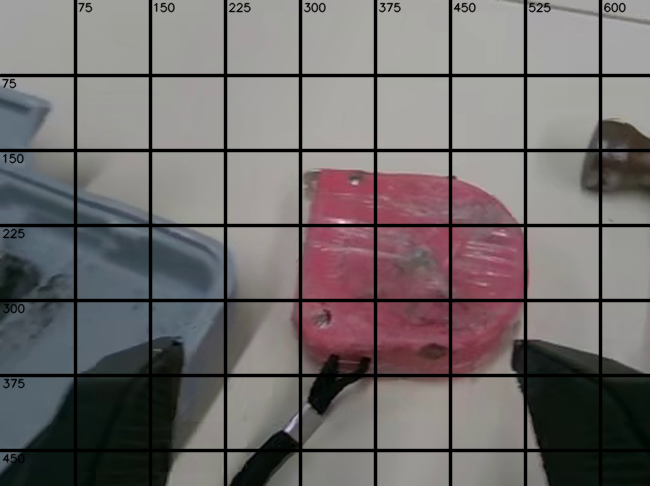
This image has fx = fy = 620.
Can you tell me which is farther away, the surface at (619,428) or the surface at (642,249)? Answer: surface at (642,249)
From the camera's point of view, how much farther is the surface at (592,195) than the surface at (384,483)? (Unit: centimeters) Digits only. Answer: 4.8
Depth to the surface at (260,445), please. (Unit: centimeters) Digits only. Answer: 13.9
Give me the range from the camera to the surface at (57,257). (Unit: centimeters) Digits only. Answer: 17.1
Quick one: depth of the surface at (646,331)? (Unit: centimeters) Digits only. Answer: 15.1
